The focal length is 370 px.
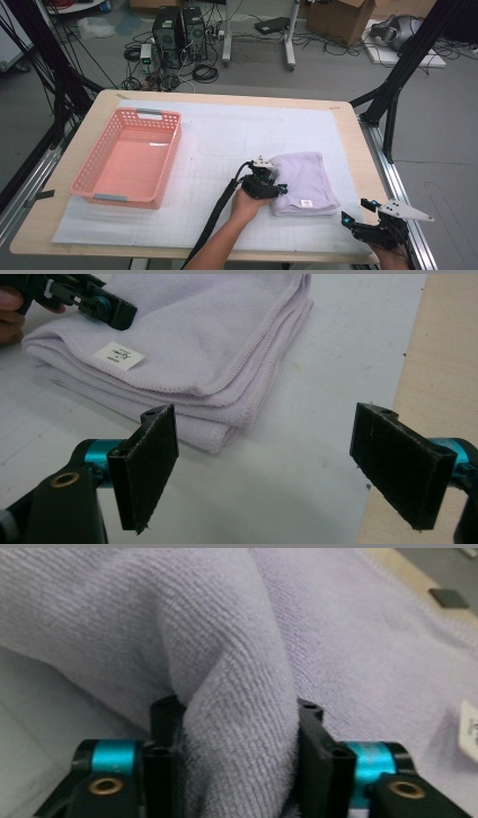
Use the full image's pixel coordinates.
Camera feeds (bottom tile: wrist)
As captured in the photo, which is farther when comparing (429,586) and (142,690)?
(429,586)

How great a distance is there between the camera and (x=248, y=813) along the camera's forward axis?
73mm

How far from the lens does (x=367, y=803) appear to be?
0.247ft

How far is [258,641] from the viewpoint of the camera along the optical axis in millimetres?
77

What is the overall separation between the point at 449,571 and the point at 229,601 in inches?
106.85

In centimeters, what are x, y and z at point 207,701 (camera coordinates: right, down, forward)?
(-0.7, 0.4, 7.4)

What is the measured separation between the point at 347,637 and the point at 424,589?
0.235 meters

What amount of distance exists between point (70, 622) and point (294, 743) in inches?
2.23

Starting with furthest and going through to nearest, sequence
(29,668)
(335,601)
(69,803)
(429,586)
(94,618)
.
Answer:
1. (429,586)
2. (335,601)
3. (29,668)
4. (94,618)
5. (69,803)

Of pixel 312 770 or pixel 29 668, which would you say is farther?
pixel 29 668

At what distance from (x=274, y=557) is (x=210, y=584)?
59 millimetres

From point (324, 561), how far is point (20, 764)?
0.484ft

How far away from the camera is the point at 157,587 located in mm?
71

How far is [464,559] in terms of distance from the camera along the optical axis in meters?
2.696

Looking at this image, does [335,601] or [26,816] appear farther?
[335,601]

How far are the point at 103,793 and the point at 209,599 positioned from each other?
4.1 centimetres

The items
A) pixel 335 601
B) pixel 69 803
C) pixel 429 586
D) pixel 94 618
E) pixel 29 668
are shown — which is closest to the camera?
pixel 69 803

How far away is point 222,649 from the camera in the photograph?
0.074 m

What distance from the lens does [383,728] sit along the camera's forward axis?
4.63 inches

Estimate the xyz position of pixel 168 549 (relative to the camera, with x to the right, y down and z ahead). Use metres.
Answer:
(-0.014, -0.026, 0.073)

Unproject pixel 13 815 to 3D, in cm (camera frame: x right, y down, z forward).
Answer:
(-5.5, 3.2, 8.2)

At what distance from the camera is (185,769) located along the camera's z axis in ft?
0.246

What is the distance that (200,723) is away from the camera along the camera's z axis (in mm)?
74
